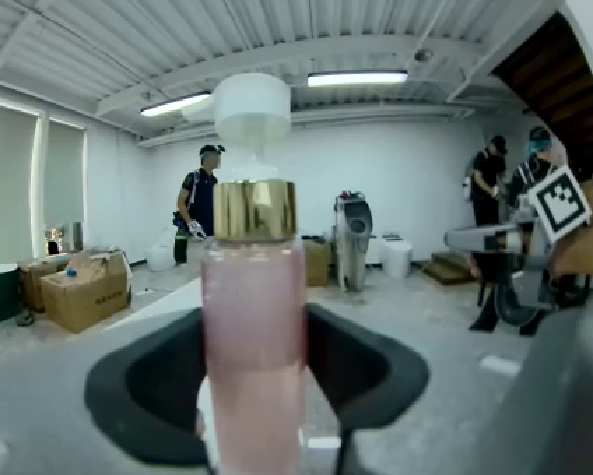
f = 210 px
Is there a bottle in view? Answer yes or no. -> yes
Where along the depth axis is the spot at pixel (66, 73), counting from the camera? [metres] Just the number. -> 0.98
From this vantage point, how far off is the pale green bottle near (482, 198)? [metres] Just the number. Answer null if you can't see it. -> null
